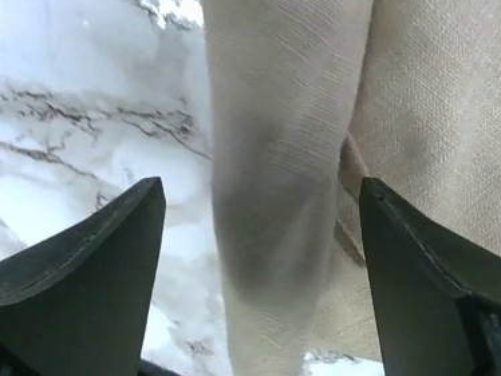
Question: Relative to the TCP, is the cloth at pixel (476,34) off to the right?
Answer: Yes.

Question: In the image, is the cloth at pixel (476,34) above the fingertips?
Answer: Yes.

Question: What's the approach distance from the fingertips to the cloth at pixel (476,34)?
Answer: 0.037 meters.

